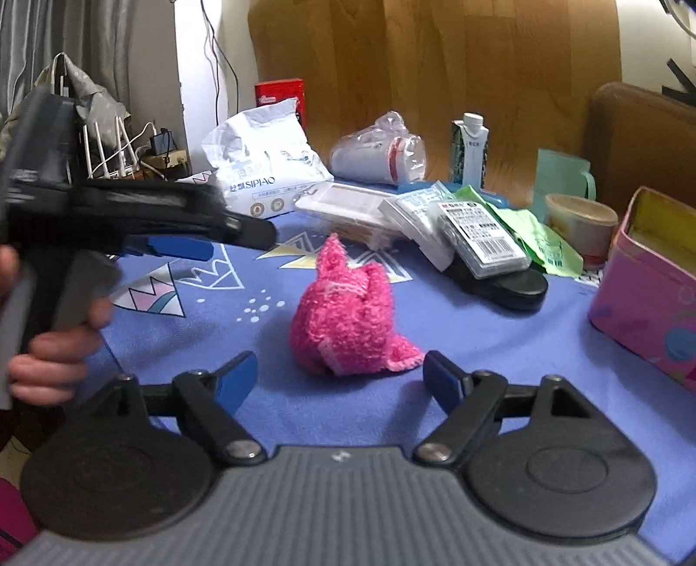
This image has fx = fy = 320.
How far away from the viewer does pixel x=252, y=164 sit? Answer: 37.0 centimeters
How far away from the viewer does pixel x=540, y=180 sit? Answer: 35.5 centimeters
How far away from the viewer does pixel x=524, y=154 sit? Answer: 43.2 centimeters
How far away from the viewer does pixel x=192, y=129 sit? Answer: 71.8 centimeters
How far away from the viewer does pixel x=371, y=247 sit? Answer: 29.0 centimeters
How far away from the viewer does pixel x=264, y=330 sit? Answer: 20.7 centimeters
